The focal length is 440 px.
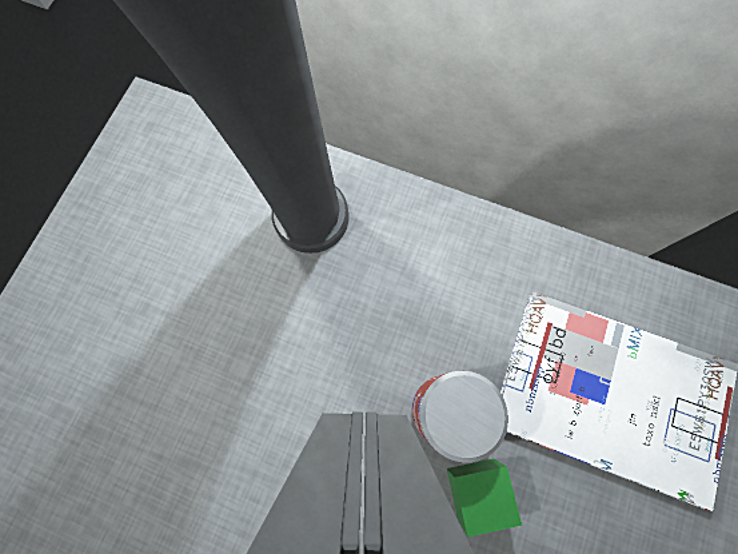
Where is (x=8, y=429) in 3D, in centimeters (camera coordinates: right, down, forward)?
(-39.0, 16.5, 48.2)

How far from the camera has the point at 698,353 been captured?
0.468 m

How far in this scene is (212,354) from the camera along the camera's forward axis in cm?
49.6

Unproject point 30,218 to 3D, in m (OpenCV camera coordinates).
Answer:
(-0.967, -0.167, 1.270)

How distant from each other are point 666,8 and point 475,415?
512 millimetres

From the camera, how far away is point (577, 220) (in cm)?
100.5

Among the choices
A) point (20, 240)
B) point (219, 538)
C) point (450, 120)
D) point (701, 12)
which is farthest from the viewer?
point (20, 240)

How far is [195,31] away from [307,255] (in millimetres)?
364

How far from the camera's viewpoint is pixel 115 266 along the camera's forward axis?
525mm

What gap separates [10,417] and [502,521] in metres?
0.524

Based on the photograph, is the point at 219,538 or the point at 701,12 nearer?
the point at 219,538

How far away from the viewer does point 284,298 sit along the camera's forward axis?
0.510m

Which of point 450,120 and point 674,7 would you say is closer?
point 674,7

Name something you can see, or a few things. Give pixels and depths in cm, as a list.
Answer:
- block (483, 497): 40.6 cm
- book (619, 399): 45.9 cm
- can (461, 415): 36.8 cm

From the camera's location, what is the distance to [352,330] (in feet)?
1.637

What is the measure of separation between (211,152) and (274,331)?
0.802 feet

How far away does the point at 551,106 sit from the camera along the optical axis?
0.712m

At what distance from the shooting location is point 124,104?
0.581 meters
